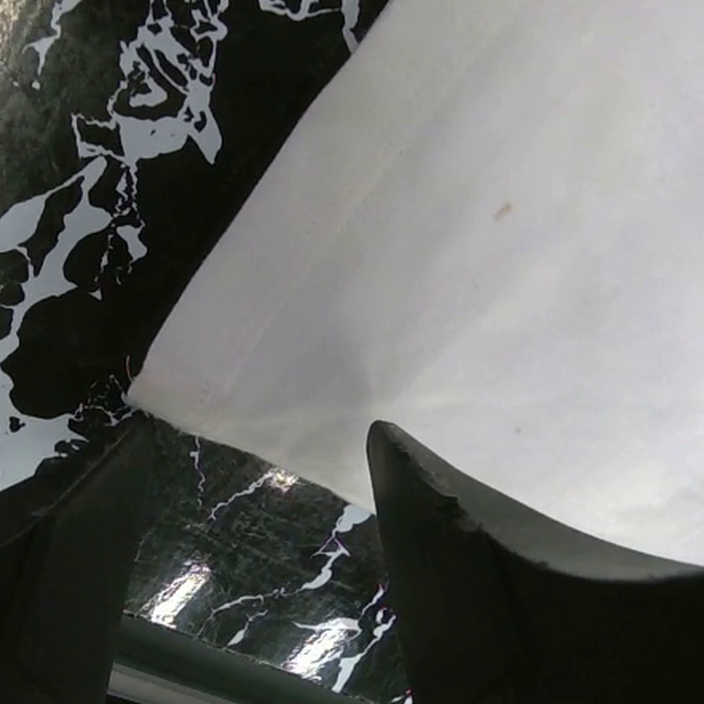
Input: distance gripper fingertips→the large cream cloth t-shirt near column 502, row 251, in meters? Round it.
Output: 0.07
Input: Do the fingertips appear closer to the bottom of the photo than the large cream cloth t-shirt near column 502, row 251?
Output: yes
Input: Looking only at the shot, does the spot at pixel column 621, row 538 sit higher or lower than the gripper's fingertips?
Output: lower
